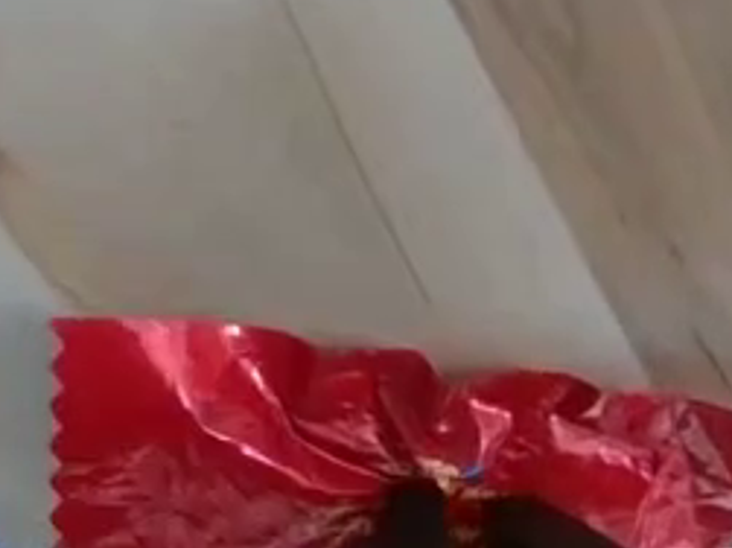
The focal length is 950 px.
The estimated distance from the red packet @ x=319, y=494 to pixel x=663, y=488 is 3.3 centimetres.
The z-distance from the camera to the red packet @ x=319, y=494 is 8.9 centimetres.
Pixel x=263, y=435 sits 8.7 centimetres from the camera.
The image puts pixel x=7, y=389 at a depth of 8.8 centimetres.
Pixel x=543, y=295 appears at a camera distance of 8.2 centimetres.
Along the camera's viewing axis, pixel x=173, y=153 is 7.7 centimetres out.
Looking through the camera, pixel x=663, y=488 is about 8.8 centimetres away.
